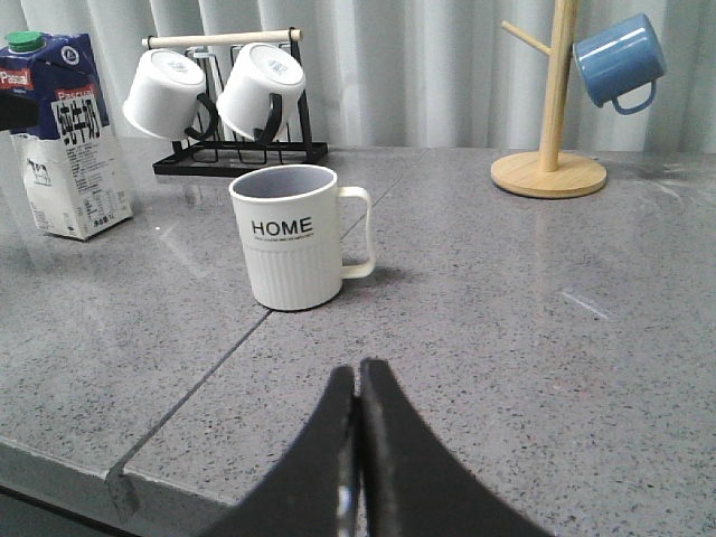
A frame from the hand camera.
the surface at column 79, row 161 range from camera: 571 millimetres
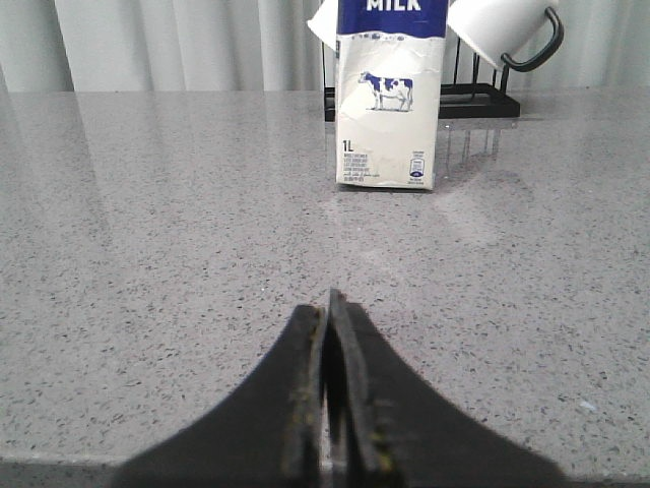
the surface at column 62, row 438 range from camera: 184 millimetres
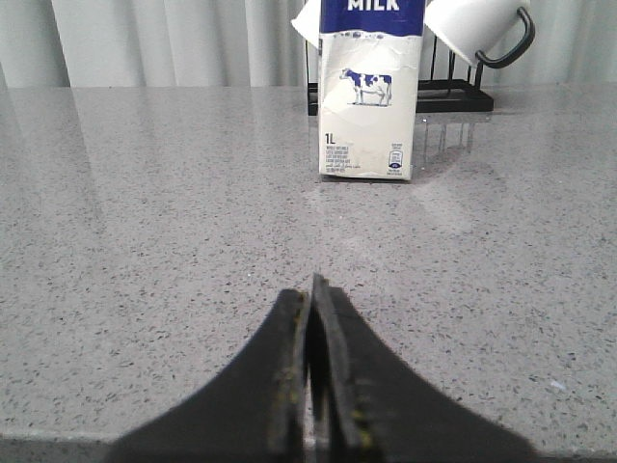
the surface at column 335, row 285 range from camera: 258 millimetres
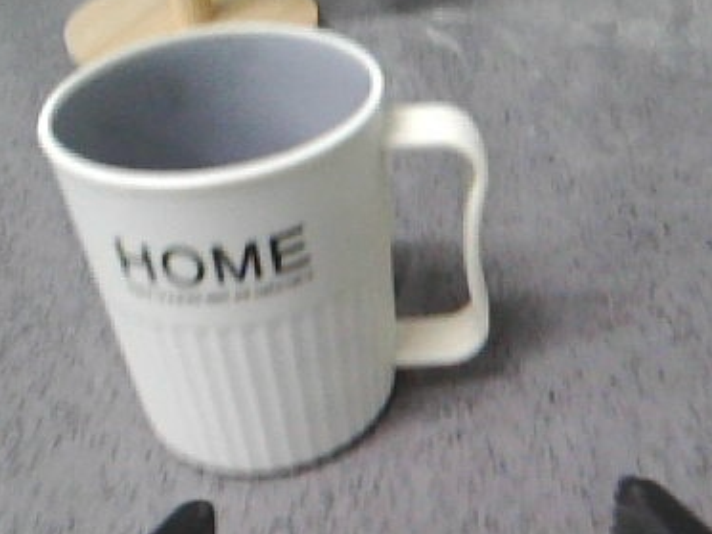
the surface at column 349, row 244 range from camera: 229 millimetres
